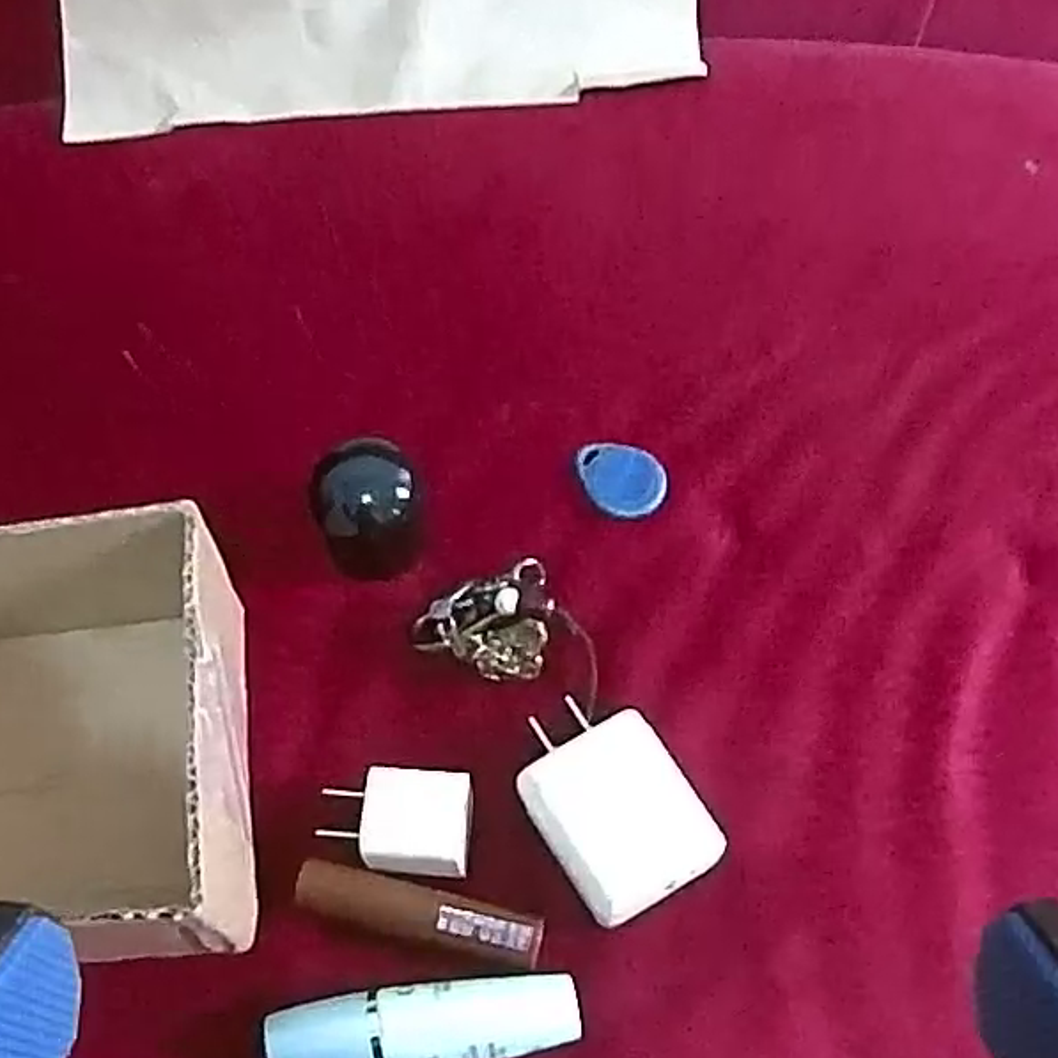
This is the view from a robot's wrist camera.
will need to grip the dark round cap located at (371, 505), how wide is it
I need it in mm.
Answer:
35 mm wide.
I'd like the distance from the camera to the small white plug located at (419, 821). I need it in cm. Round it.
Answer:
Maybe 31 cm.
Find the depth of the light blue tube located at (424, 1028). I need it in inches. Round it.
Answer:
The light blue tube located at (424, 1028) sits about 11 in away.
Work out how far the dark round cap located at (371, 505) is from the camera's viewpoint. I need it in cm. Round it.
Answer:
I'd estimate 34 cm.
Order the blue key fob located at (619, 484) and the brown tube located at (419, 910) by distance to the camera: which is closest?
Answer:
It looks like the brown tube is nearer.
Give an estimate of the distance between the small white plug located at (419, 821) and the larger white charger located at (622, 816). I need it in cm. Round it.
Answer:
Close to 6 cm.
